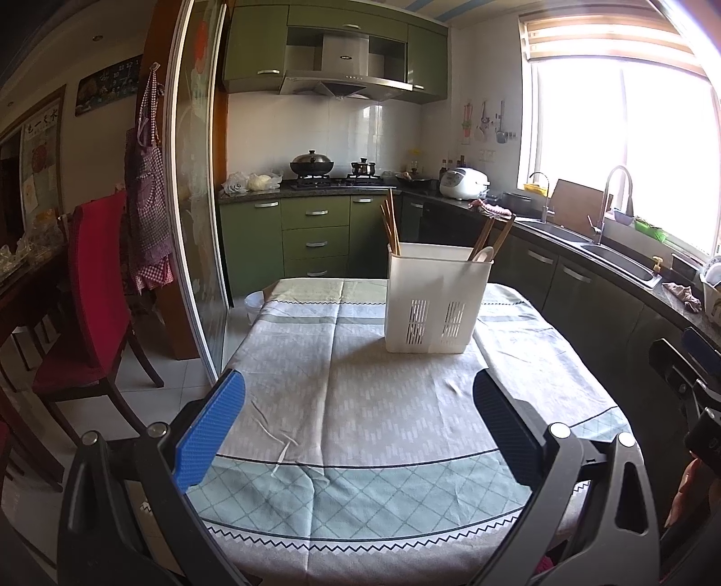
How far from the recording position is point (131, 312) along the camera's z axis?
61.46 inches

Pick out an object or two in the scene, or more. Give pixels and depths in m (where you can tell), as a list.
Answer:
- red chair (90, 289)
- glass sliding door (198, 226)
- white slotted utensil holder (435, 300): 0.375 m
- rice cooker (464, 183): 1.551 m
- patterned cloth (352, 406): 0.326 m
- white spoon (482, 254): 0.368 m

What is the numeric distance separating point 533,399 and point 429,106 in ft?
8.504

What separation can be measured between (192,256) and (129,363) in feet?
3.140

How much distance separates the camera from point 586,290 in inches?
29.47

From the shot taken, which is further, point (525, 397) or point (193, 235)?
point (193, 235)

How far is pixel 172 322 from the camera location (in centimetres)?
123.1

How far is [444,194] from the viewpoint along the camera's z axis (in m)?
1.684

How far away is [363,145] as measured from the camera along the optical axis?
217.5cm

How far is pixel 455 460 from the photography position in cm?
25.2

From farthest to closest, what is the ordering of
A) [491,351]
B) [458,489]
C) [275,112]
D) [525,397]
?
1. [275,112]
2. [491,351]
3. [525,397]
4. [458,489]

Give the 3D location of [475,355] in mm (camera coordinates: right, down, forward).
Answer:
(191, 97, 417)

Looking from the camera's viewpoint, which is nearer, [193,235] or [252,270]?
[193,235]

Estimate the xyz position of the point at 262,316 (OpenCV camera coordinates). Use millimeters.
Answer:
(-178, 38, 498)

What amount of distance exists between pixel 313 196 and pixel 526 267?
4.392 ft

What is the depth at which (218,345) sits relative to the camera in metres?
1.303

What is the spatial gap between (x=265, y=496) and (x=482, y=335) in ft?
1.404

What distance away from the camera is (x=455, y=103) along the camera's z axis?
179.4 centimetres
